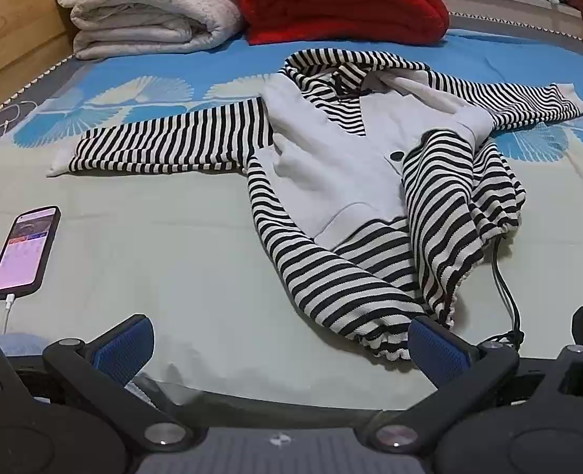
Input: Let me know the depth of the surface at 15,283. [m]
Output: Somewhere near 0.391 m.
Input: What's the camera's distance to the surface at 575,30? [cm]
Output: The surface at 575,30 sits about 125.4 cm away.
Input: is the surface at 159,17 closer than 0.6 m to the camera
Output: no
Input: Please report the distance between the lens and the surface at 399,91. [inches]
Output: The camera is 27.9 in from the surface at 399,91.
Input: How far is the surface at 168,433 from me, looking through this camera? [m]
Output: I'd say 0.061 m.
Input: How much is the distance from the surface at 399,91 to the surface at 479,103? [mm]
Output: My estimate is 157 mm.
